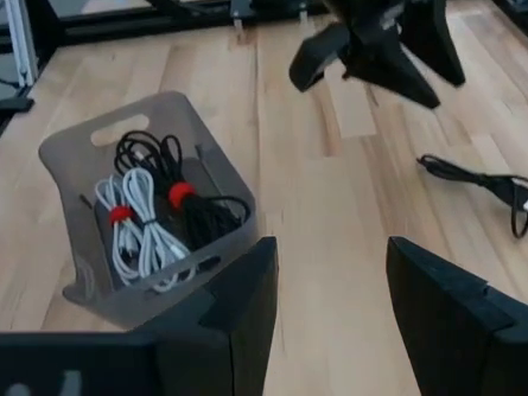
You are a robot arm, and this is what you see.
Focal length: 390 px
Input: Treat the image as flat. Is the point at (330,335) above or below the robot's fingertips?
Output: Below.
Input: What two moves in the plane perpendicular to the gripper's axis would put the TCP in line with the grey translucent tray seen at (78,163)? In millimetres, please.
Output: left 224, down 51
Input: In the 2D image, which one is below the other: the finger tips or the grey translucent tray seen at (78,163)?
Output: The finger tips.
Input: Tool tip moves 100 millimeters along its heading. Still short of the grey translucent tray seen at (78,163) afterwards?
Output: Yep.
